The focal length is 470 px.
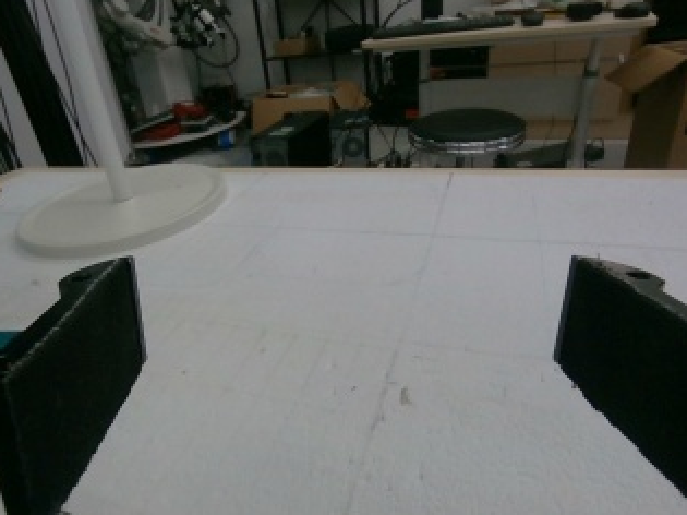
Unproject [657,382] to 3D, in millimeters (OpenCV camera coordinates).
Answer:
(48, 19, 77)

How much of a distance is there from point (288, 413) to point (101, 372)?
152mm

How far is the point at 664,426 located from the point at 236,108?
3.22m

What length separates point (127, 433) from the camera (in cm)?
21.3

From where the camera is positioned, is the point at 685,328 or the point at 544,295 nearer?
the point at 685,328

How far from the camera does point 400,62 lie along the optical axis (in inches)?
106.84

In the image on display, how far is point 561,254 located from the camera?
0.32m

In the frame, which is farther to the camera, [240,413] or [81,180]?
[81,180]

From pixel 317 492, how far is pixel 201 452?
56mm

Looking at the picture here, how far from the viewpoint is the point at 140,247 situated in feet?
1.28

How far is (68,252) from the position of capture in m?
0.38

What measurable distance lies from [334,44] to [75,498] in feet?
10.41

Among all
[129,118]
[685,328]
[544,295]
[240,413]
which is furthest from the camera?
[129,118]

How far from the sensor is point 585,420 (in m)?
0.20

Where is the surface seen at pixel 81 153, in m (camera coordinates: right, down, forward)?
(-0.809, -0.321, 1.388)

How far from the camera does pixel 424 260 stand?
1.083ft

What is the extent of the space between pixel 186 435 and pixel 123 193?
0.33 metres

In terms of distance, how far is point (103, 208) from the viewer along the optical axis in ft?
1.48

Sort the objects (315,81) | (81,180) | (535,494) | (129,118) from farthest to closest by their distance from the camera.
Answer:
(315,81) > (129,118) > (81,180) > (535,494)

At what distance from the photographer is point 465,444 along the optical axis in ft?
0.64

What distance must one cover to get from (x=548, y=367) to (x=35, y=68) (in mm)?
1509

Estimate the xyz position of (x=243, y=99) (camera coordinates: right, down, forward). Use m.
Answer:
(-0.697, -1.092, 3.219)

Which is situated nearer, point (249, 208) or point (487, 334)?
point (487, 334)
